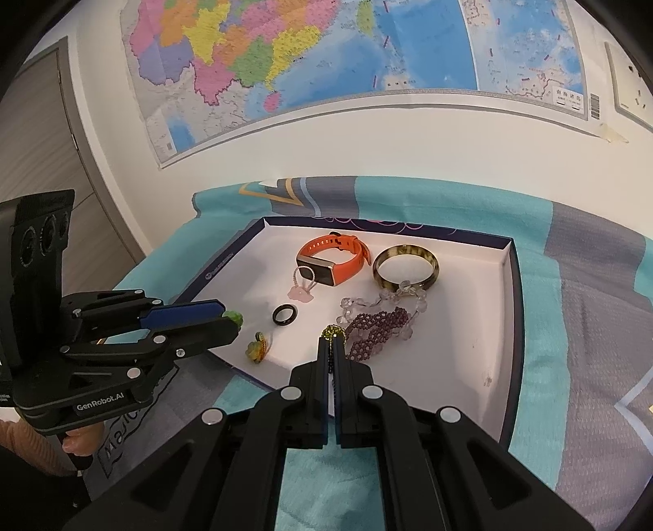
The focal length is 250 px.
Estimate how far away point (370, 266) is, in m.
0.240
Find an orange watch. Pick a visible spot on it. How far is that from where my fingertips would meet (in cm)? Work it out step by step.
Where the fingertips would meet: pixel (329, 351), depth ≈ 12.9 cm
Orange watch: pixel (329, 273), depth ≈ 22.2 cm
Ahead = object depth − fingertip depth = 22.2 − 12.9 = 9.3 cm
Right of the fingertips ≈ 0.1 cm
Down from the fingertips ≈ -4.4 cm
Total distance = √(ahead² + right² + down²) = √(9.3² + 0.1² + (-4.4)²) = 10.3 cm
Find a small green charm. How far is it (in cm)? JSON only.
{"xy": [234, 316], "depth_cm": 15.1}
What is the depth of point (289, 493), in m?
0.112
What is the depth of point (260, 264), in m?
0.288
